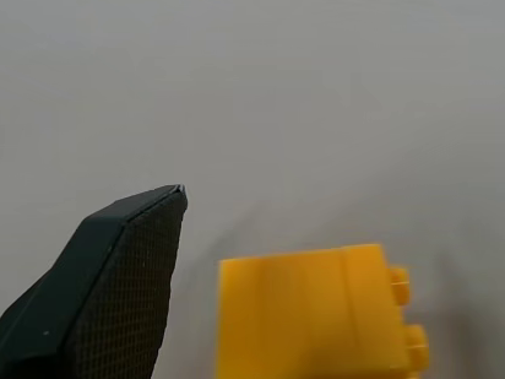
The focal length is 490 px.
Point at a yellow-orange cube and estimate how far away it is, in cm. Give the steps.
Position in the image: (316, 341)
Opposite edges: (217, 356), (425, 333)
Size in pixels = √((425 − 217)² + (356 − 333)²) = 209 px
Physical size ≈ 4.6 cm
Distance from the camera = focal length × physical size ÷ size in pixels = 490 × 4.6 ÷ 209 = 10.8 cm
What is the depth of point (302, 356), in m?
0.098
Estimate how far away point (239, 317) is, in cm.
10.5
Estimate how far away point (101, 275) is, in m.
0.064
